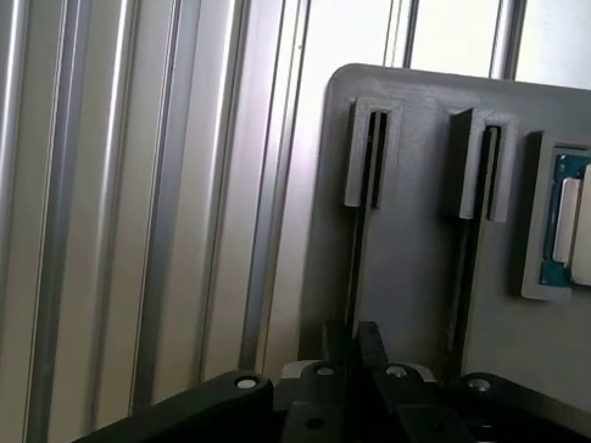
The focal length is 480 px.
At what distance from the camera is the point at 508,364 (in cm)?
17.4

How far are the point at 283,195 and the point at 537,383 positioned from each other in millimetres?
116

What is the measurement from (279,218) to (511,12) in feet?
0.383

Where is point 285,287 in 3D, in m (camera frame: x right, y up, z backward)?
(-0.003, -0.024, -0.180)

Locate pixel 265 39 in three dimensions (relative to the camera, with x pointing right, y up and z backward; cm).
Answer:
(-1.1, 6.7, -17.4)

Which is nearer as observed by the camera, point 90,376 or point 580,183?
point 580,183

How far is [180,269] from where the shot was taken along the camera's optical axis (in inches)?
7.15

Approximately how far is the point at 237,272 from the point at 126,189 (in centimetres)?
5.2

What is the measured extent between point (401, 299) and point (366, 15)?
0.105m

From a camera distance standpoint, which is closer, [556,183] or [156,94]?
[556,183]

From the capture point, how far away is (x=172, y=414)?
92 mm

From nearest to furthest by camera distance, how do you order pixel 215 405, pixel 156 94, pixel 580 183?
pixel 215 405, pixel 580 183, pixel 156 94

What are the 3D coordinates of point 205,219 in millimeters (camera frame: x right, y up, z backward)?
(-33, 1, -180)

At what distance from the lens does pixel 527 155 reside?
0.544 ft

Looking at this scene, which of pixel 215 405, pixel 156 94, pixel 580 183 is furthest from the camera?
pixel 156 94

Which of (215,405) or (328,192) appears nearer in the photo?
(215,405)

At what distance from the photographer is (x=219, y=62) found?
0.176 meters

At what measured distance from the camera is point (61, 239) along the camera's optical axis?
184 mm

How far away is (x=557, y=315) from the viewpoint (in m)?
0.172

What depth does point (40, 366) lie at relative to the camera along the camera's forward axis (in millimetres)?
187

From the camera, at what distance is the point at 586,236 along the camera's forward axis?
0.512ft

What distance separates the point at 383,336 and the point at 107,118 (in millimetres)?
129

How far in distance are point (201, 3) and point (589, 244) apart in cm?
16.0
